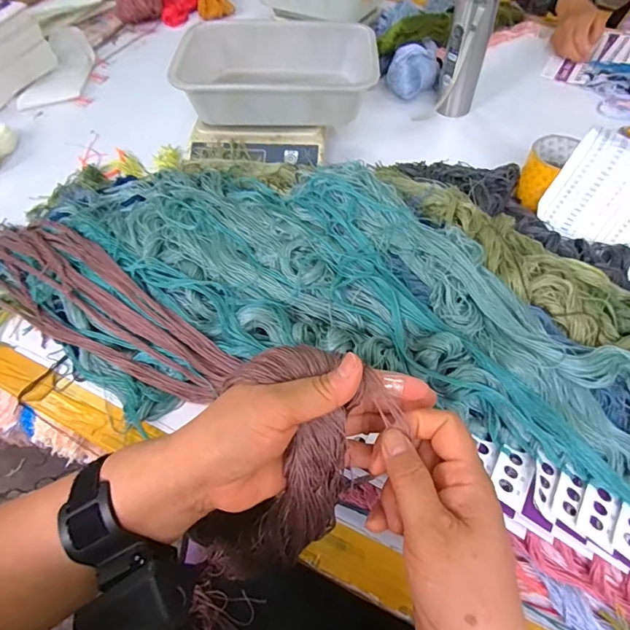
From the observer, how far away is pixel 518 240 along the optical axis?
50.3 centimetres

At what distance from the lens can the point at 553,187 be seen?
57.0 cm

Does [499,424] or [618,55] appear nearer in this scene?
[499,424]

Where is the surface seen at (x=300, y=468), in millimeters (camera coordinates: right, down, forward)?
(-9, 93, 262)

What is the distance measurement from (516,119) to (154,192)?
0.635 m

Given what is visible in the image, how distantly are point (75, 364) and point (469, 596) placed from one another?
43.8 cm

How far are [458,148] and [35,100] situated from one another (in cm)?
76.2

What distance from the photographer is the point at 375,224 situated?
46.1 cm

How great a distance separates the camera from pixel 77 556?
0.814 feet

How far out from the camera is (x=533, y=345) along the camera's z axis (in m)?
0.386

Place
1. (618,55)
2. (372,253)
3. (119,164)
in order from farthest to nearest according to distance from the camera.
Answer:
1. (618,55)
2. (119,164)
3. (372,253)

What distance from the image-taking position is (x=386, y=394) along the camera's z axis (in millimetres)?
273

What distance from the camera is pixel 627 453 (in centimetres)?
34.7

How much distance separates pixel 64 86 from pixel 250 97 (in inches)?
18.57

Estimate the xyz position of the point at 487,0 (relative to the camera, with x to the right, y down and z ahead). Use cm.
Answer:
(25.2, -45.9, 63.4)

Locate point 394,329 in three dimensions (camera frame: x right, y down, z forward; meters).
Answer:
(0.075, 0.013, 0.410)

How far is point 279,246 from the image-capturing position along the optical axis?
17.71 inches

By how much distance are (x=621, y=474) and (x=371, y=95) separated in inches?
27.67

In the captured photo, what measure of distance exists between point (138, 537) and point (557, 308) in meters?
0.398

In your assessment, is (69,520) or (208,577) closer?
(69,520)

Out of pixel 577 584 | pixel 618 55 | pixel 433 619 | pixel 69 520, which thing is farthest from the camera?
pixel 618 55

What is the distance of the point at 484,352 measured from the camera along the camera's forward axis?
389 mm

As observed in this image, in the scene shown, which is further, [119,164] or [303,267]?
[119,164]
